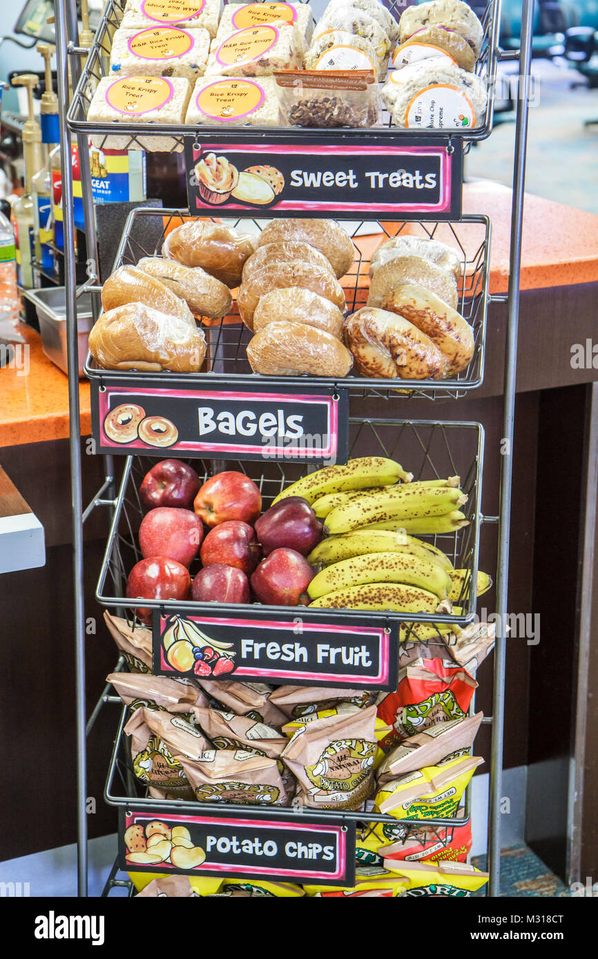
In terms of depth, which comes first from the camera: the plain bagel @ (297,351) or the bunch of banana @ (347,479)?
plain bagel
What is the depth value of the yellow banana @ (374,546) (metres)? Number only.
1.67
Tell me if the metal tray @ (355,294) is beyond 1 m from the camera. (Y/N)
Y
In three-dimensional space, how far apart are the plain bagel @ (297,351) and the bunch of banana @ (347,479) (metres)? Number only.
0.30
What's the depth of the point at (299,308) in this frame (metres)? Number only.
1.52
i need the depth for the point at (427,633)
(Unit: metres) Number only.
1.71
